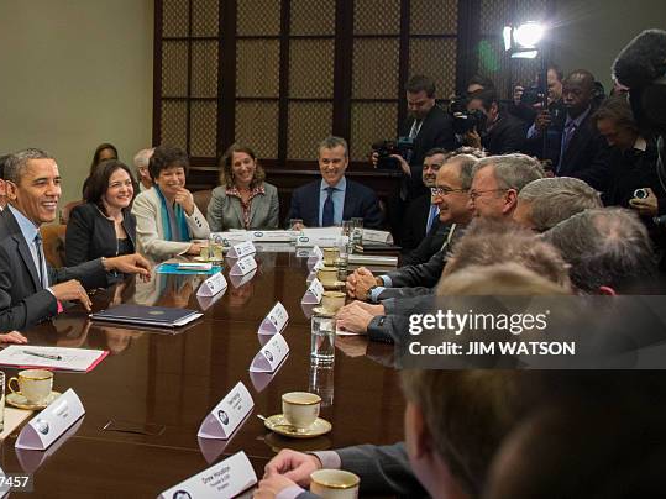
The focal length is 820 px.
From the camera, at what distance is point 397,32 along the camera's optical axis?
664cm

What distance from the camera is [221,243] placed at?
419cm

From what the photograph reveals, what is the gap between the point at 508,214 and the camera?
120 inches

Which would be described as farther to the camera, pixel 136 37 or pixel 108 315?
pixel 136 37

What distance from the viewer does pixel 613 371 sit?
0.63m

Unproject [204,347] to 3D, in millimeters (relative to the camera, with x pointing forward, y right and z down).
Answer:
(2298, -363, 277)

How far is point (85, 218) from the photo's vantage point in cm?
384

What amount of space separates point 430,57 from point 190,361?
4935 mm

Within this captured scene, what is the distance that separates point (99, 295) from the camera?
9.90 feet

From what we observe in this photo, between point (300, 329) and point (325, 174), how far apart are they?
9.51 feet

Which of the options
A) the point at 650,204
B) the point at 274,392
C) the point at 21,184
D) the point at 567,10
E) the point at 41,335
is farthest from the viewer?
the point at 567,10

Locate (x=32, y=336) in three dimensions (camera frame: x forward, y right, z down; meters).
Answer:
(2.32, -0.86, 0.25)

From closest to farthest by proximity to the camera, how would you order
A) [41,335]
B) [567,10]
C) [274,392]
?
[274,392], [41,335], [567,10]

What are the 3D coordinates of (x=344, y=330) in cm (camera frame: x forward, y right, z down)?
(257, 4, 26)

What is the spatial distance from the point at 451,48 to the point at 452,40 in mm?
68

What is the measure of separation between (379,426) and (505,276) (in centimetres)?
103

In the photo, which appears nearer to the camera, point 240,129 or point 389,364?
point 389,364

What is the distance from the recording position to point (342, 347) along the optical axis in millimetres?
2385

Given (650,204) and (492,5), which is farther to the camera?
(492,5)

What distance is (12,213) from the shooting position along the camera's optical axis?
2920 millimetres

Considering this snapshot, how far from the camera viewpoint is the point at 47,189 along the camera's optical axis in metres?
2.98

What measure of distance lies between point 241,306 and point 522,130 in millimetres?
3115

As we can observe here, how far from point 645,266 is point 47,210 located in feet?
6.91
